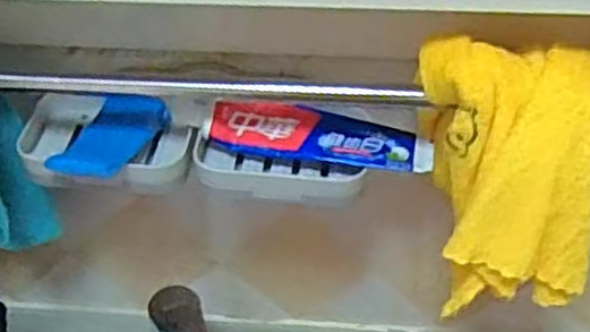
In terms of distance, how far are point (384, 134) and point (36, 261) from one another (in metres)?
0.385

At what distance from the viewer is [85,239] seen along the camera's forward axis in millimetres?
773

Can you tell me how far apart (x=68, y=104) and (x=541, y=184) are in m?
0.368

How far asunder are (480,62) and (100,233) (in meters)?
0.438

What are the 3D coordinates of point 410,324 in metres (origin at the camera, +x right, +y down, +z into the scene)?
(0.117, 0.161, 0.798)

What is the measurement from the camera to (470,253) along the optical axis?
0.515 meters

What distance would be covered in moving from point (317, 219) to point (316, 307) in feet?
0.366

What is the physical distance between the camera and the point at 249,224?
743mm

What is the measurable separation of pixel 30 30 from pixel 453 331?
514 mm

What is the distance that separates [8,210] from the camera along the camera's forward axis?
61.4 centimetres

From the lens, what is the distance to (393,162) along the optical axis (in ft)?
1.836

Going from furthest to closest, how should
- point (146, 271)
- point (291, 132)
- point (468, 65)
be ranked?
point (146, 271), point (291, 132), point (468, 65)

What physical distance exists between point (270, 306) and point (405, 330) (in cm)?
14.0

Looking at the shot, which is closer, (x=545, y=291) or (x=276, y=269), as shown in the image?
(x=545, y=291)

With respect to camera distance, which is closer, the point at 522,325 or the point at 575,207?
the point at 575,207

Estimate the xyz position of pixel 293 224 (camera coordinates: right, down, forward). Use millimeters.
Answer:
(-1, 56, 749)

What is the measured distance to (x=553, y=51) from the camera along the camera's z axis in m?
0.496

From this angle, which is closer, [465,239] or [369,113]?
[465,239]

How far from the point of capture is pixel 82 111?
0.635m

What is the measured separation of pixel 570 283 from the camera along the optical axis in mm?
521

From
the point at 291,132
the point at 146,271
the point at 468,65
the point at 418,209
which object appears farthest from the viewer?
the point at 146,271

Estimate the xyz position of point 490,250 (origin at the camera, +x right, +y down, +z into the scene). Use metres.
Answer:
(0.127, 0.055, 0.510)

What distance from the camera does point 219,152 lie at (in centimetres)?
59.7
